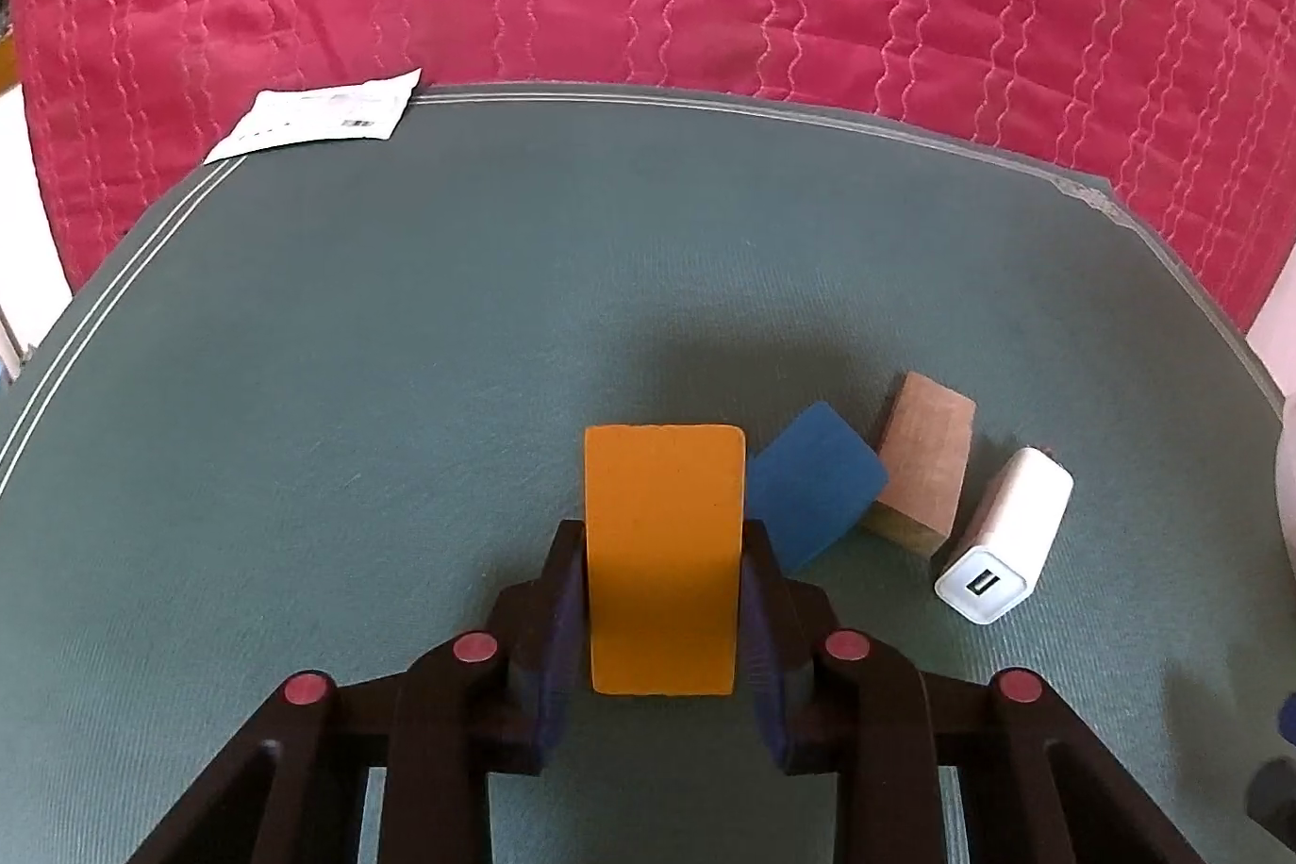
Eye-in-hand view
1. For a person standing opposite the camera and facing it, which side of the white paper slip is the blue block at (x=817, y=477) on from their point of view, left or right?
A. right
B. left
B. left
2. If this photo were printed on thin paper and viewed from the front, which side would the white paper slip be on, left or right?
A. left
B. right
A. left
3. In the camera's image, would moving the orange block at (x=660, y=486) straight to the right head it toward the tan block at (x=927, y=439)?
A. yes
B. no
A. yes
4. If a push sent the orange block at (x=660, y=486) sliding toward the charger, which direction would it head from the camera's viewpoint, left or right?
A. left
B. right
B. right
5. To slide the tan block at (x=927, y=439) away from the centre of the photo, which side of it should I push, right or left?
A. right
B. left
B. left
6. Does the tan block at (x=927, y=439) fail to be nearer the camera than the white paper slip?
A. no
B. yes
A. no
